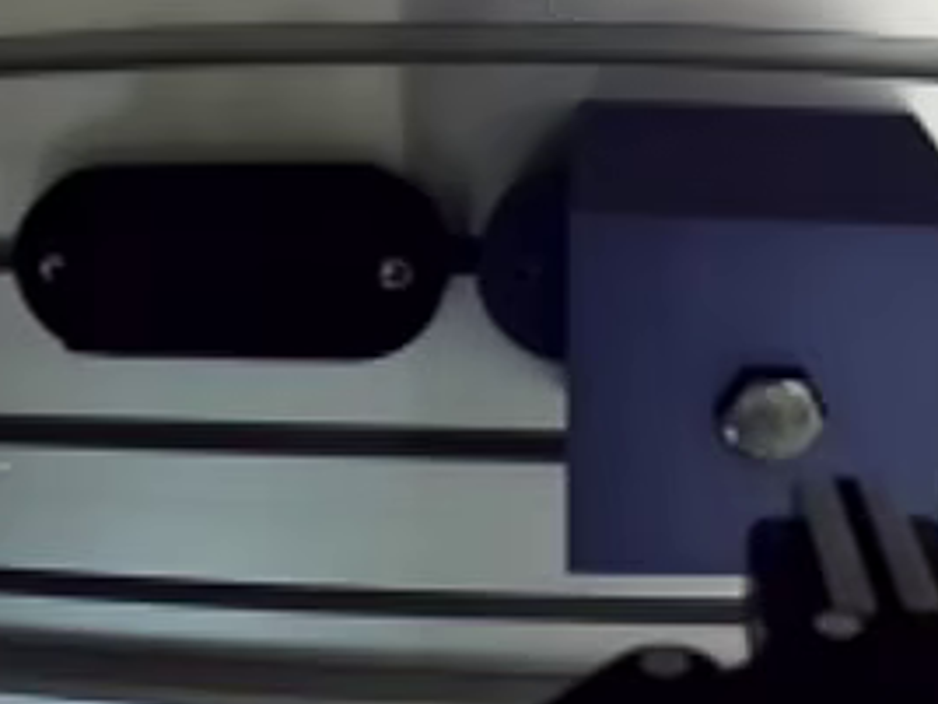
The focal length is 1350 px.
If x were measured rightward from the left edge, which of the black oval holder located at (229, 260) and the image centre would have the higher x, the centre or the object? The centre.
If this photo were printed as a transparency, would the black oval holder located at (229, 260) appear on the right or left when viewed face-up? Left.
